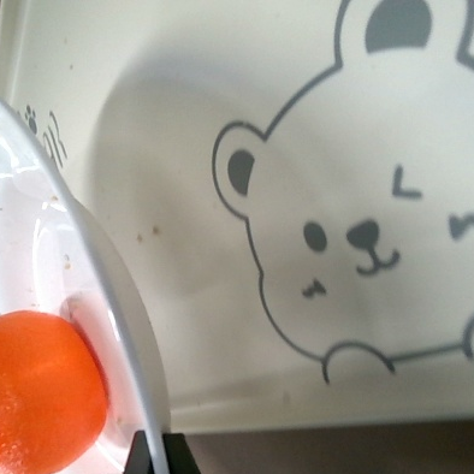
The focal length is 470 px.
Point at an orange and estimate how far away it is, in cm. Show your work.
Position in the image: (24, 381)
Endpoints: (2, 315), (54, 470)
Size in pixels = √((54 - 2)² + (470 - 315)²) = 163 px
Physical size ≈ 7.1 cm
Distance = focal length × physical size / size in pixels = 470 × 7.1 / 163 = 20.5 cm
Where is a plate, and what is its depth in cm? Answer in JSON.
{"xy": [30, 249], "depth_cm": 23.3}
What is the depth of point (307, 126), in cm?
14.1
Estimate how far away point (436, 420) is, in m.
0.14
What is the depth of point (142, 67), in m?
0.20
